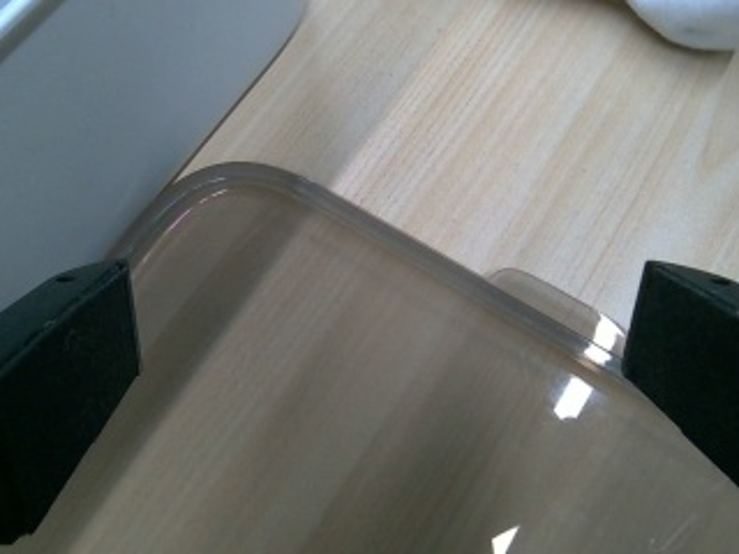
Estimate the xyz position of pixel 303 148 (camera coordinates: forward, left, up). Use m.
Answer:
(0.162, 0.021, 0.042)

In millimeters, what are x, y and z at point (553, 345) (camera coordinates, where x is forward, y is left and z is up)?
(143, -51, -19)

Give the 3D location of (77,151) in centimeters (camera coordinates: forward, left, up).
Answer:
(11.0, 6.6, 2.9)

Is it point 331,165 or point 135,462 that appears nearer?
point 135,462

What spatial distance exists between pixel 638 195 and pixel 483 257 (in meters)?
0.05

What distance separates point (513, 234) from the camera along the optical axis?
0.15m

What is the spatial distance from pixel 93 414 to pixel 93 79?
2.82 inches

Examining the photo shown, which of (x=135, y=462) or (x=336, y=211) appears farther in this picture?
(x=336, y=211)

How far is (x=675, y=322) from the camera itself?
0.08m

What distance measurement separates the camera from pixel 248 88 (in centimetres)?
16.8

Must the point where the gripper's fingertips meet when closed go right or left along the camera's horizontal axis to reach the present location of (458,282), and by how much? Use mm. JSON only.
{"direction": "right", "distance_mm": 21}

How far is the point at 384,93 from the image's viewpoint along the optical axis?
6.67 inches

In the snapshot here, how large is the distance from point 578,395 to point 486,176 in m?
0.07

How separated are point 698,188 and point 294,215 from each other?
0.415 ft

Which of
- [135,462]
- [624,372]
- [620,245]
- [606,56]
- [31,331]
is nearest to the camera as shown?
[31,331]

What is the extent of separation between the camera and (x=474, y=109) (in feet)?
0.55

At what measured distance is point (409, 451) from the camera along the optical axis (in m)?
0.13

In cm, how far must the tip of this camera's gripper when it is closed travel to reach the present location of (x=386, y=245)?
4.2

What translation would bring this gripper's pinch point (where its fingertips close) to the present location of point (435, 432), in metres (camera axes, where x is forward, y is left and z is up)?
(0.024, -0.013, -0.040)

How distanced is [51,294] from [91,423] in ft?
0.07

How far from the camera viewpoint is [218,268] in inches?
5.85

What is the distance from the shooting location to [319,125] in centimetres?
16.5

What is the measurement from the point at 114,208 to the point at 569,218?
0.437 feet

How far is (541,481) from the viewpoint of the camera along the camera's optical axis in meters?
0.13

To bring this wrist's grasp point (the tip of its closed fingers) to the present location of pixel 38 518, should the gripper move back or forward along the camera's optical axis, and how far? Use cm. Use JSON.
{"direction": "back", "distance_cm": 5.2}

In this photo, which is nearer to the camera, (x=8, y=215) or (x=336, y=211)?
(x=8, y=215)

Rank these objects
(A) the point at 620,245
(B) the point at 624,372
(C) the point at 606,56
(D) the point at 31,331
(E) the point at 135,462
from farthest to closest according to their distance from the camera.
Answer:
(C) the point at 606,56, (A) the point at 620,245, (E) the point at 135,462, (B) the point at 624,372, (D) the point at 31,331
